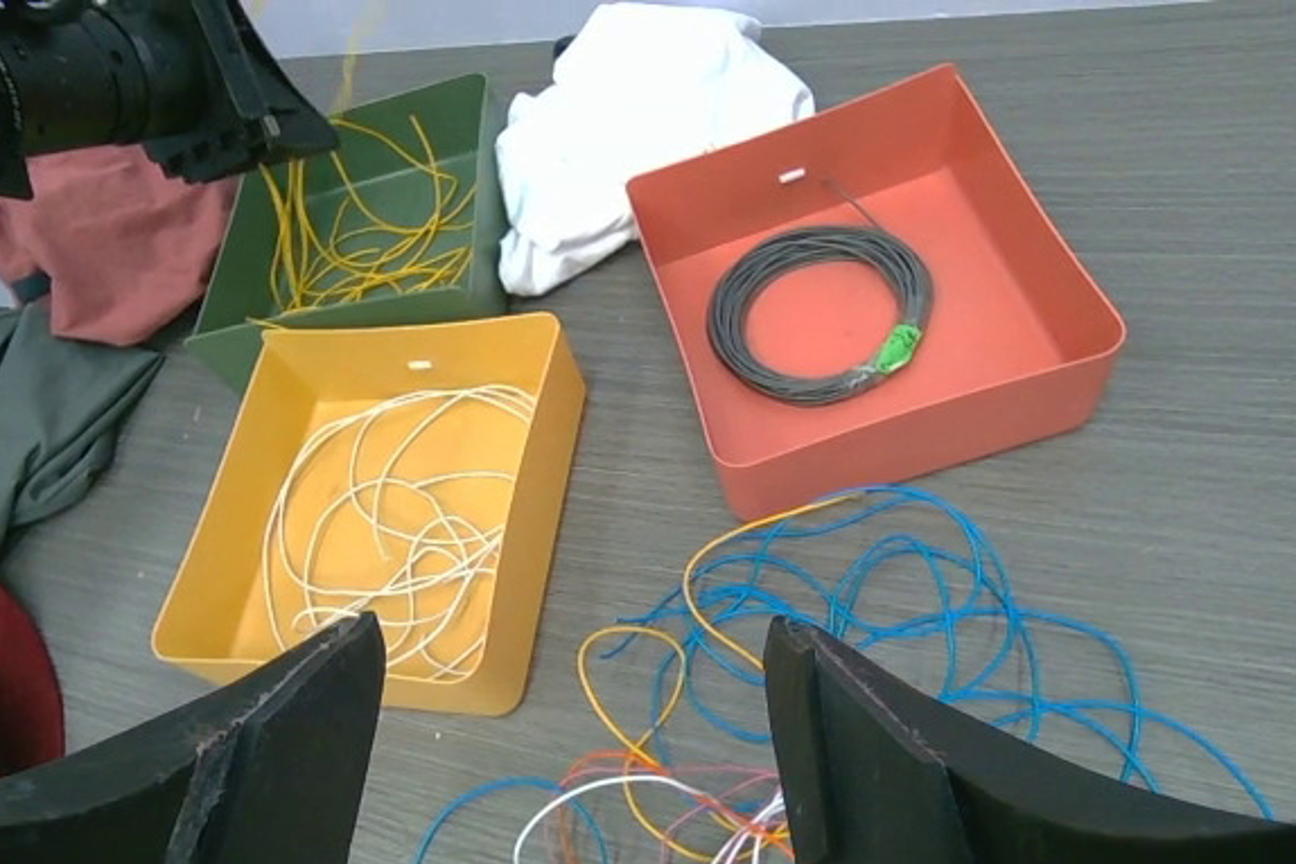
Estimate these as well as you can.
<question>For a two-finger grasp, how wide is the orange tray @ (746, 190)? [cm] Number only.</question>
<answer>19.2</answer>
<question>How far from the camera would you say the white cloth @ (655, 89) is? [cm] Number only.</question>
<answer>51.2</answer>
